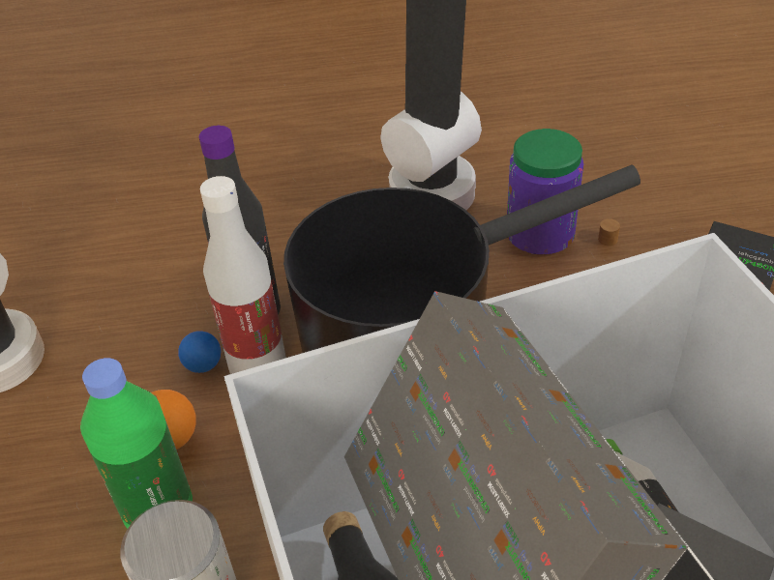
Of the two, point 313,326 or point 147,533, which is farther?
point 313,326

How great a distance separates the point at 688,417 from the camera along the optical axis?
2.768 ft

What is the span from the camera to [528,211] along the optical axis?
2.986 feet

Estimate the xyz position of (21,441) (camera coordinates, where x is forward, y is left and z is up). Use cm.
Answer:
(89.3, 35.6, -14.8)

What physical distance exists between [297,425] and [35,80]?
0.911 metres

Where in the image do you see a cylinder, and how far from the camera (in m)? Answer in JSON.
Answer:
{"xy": [609, 232], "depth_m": 1.037}

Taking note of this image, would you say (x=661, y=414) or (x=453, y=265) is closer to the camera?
(x=661, y=414)

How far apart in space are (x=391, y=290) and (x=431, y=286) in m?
0.045

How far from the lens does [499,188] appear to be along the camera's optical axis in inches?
44.66

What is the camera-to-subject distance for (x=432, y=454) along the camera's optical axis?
0.595 m

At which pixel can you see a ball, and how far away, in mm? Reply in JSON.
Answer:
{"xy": [199, 352], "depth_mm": 915}

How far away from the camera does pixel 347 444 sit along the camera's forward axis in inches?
29.29

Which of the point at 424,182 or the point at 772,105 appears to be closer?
the point at 424,182

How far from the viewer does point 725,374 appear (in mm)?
763

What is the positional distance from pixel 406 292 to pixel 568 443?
1.625 feet

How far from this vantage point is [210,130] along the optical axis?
850 millimetres

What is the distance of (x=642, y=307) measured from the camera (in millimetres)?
757

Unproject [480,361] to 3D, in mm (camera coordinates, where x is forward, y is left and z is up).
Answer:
(572, -58, -44)

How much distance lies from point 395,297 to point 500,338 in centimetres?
39.8
